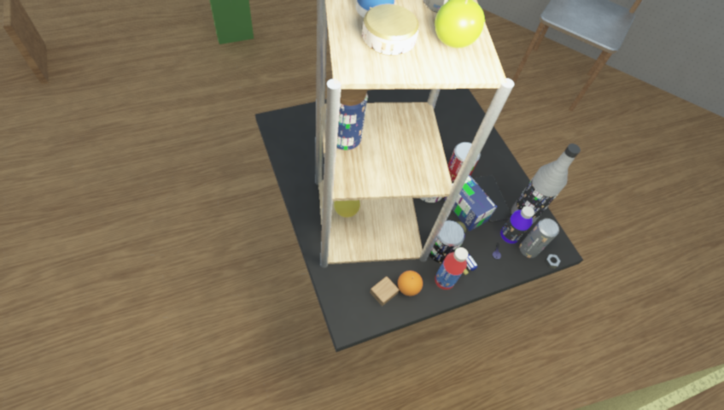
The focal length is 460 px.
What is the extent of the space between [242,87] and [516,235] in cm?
191.4

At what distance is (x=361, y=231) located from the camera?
1244 millimetres

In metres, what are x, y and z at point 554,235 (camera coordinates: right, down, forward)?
(0.483, 0.076, 1.151)

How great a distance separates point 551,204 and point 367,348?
123.2 cm

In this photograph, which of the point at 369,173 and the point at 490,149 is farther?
the point at 490,149

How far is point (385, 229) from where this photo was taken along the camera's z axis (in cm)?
125.5

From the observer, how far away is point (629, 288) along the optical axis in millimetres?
2171

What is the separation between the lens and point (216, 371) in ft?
5.933

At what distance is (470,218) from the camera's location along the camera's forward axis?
4.111 ft

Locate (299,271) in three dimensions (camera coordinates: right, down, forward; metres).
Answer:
(-0.282, 0.297, 2.061)

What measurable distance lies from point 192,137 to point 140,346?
1074 mm

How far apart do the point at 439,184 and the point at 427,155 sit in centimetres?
8.0

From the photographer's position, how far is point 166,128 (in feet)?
7.914

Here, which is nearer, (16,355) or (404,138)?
(404,138)

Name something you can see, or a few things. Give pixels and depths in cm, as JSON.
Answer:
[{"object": "phone", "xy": [495, 196], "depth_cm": 135.0}, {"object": "bottle", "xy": [546, 184], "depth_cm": 116.0}, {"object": "can", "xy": [539, 237], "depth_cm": 117.3}]

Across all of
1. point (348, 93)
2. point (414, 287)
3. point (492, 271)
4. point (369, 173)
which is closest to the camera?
point (348, 93)

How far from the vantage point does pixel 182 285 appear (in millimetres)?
1976

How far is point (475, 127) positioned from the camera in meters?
1.497
